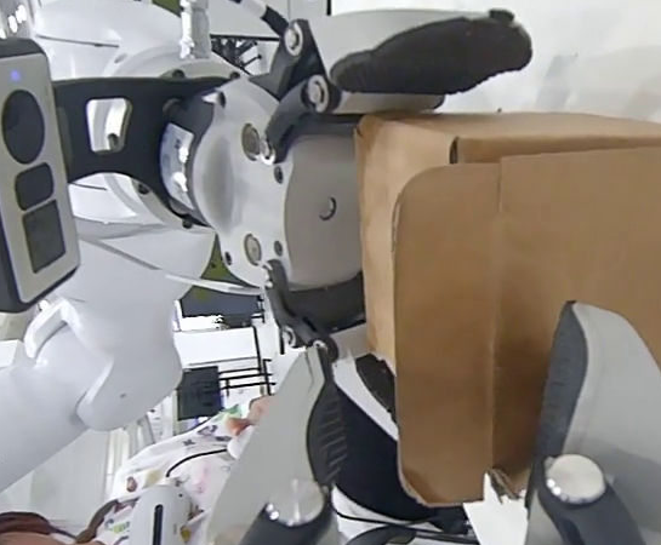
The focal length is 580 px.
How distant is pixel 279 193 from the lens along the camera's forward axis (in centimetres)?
19.9

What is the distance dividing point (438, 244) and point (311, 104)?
0.231 ft

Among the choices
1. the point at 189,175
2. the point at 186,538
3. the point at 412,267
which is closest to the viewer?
the point at 412,267

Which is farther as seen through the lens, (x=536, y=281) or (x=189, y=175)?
(x=189, y=175)

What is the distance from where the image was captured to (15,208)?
0.159 m

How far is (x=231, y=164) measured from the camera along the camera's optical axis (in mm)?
216

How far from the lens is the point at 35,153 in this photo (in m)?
0.167

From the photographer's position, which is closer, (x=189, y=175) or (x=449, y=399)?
(x=449, y=399)

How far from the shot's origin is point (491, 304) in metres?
0.119

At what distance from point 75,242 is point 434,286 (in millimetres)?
116

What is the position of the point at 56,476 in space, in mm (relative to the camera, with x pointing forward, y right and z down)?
(4665, -2079, 1541)

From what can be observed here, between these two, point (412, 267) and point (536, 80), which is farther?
point (536, 80)

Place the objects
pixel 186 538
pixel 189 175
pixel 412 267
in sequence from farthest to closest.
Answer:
pixel 186 538
pixel 189 175
pixel 412 267

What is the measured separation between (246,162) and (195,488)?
0.828 m

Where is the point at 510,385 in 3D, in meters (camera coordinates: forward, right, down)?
(0.121, 0.039, 0.024)

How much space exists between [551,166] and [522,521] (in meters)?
0.238

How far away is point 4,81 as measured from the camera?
0.504ft

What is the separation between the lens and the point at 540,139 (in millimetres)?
115

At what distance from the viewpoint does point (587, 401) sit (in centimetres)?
8.3

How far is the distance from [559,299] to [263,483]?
0.236 feet

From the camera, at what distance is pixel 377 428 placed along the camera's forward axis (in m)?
0.705

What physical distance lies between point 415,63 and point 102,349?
41.9cm

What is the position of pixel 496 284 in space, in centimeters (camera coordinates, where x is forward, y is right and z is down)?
(11.8, 3.4, 0.2)
